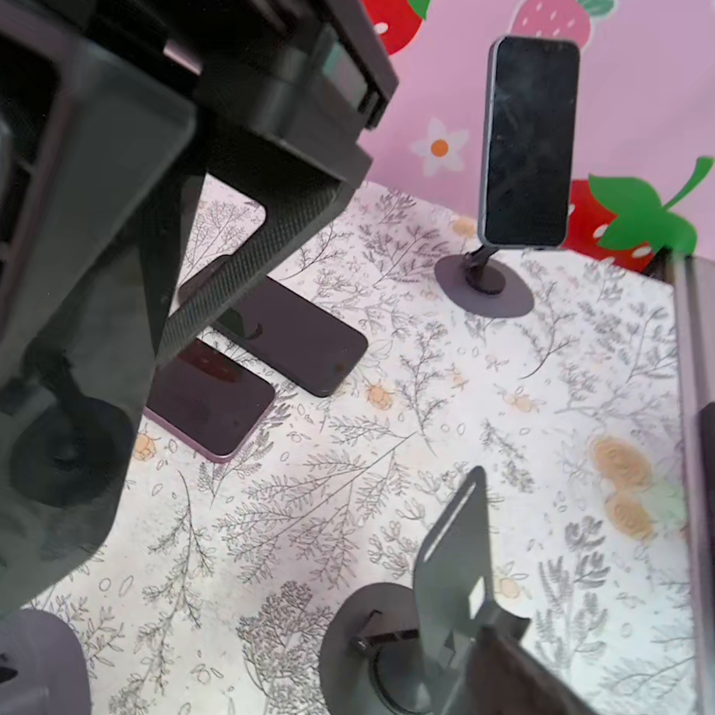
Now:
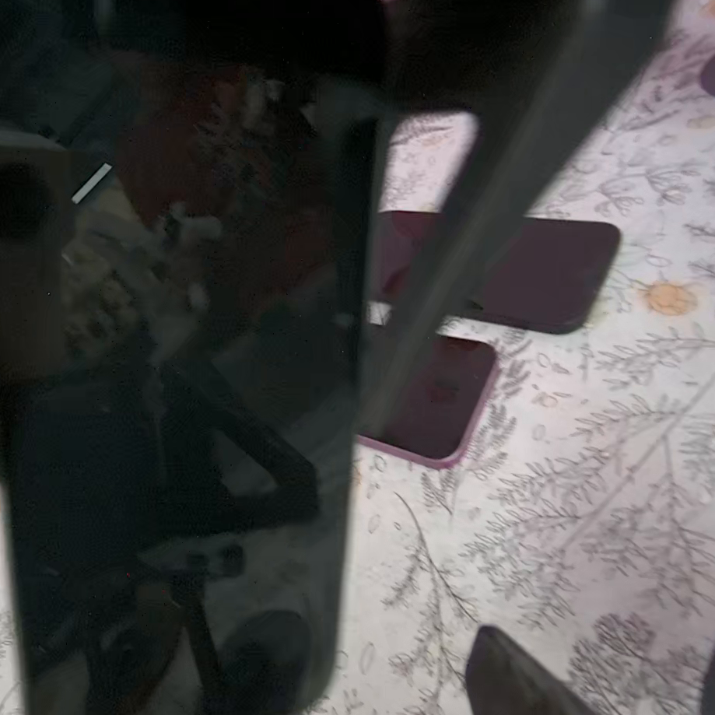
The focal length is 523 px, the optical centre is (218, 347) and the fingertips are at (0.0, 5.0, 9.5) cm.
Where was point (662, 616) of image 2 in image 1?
[319, 587]
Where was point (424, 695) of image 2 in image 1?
[162, 617]
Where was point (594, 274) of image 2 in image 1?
[346, 364]
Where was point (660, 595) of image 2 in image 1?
[321, 574]
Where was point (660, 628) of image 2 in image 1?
[316, 593]
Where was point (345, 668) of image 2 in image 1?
[106, 590]
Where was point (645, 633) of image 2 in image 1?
[307, 595]
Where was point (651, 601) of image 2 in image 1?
[316, 576]
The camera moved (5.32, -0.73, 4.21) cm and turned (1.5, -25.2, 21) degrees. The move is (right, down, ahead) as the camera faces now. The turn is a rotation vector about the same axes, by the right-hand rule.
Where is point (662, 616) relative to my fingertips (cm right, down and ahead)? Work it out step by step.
Match in image 1: (319, 587)
Lens distortion: small, but non-square pixels can throw off triangulation
Depth by eye ≈ 17.6 cm
Right of the camera ≈ 15.1 cm
Down from the camera ≈ 8.5 cm
Offset = (right, down, depth) - fingertips = (15.1, 8.5, 17.6) - (0.0, 5.0, 9.5) = (15.1, 3.5, 8.1) cm
Would the fingertips close on that exact spot? no
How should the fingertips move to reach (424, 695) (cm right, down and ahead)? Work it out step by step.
Match in image 1: (162, 617)
Lens distortion: small, but non-square pixels can throw off triangulation
Depth by eye ≈ 19.6 cm
Right of the camera ≈ 7.8 cm
Down from the camera ≈ 12.2 cm
Offset = (right, down, depth) - fingertips = (7.8, 12.2, 19.6) - (0.0, 5.0, 9.5) = (7.8, 7.2, 10.1) cm
Would the fingertips close on that exact spot? no
